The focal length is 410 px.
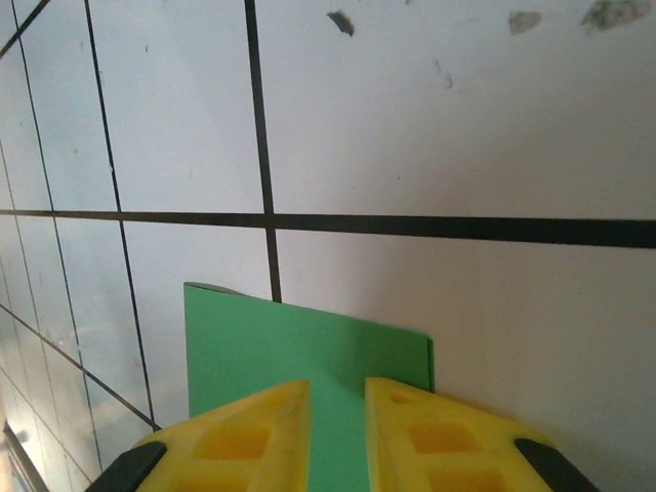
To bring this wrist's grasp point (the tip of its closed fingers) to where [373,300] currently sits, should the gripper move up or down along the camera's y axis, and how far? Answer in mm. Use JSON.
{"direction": "up", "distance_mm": 23}

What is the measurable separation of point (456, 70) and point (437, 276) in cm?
3.7

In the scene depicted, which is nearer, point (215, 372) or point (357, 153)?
point (357, 153)

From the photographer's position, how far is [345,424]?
0.332ft

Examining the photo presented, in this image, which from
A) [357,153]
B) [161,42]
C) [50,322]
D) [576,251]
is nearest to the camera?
[576,251]

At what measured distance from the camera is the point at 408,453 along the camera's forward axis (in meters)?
0.06

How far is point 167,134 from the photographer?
135mm

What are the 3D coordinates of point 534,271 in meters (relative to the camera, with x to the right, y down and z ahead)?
(0.034, 0.003, 0.066)

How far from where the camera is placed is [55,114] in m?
0.21

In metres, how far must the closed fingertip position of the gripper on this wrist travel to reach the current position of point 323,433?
0.02

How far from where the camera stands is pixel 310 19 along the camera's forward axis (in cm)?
8.7

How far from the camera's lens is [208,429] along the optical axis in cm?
6.9

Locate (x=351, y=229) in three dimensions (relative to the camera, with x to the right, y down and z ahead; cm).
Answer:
(0.5, -0.5, 9.0)

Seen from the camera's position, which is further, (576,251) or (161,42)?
(161,42)

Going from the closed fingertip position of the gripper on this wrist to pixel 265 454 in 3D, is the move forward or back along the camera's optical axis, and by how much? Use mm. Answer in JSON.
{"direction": "back", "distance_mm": 32}

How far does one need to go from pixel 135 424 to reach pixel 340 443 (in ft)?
0.50

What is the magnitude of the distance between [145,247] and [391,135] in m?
0.12

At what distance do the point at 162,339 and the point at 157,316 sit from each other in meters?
0.01

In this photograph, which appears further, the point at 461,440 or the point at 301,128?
the point at 301,128

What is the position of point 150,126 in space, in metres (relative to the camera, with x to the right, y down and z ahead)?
(-0.063, -0.044, 0.142)

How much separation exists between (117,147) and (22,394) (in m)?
0.42

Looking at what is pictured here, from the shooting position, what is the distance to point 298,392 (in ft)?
0.27

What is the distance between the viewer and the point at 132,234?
0.17 metres

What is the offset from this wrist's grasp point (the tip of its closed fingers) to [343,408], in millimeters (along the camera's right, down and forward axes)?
(2, 5, 7)

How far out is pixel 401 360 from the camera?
86 millimetres

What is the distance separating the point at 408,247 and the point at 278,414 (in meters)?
0.04

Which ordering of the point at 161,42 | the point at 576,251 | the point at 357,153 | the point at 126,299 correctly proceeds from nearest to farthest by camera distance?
1. the point at 576,251
2. the point at 357,153
3. the point at 161,42
4. the point at 126,299
